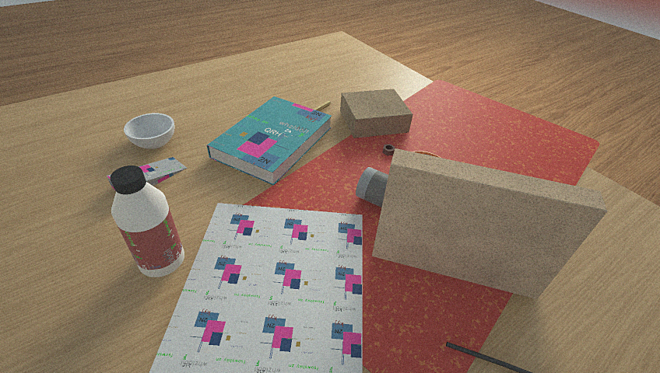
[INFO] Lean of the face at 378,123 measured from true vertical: 0°
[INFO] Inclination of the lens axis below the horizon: 43°
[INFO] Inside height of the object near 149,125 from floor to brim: 1.1 inches
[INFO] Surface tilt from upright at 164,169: 77°
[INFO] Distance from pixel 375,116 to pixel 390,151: 2.8 inches
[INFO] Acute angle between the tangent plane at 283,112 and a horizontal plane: 0°
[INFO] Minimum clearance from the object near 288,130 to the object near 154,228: 6.1 inches
